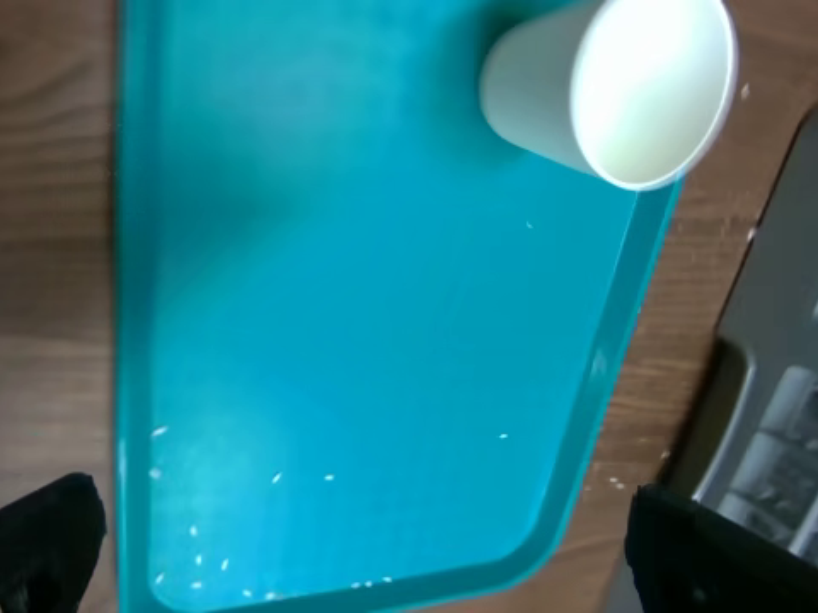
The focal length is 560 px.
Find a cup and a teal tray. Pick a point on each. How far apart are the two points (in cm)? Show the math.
Cup: pixel (609, 75), depth: about 20.7 cm
Teal tray: pixel (385, 274), depth: about 29.4 cm
Offset across the image: about 10.7 cm
Depth offset = 29.4 - 20.7 = 8.7 cm
Distance = sqrt(offset across the image^2 + depth offset^2) = sqrt(10.7^2 + 8.7^2) = 13.8 cm
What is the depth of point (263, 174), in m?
0.254
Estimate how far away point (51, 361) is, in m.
0.255
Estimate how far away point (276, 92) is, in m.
0.243
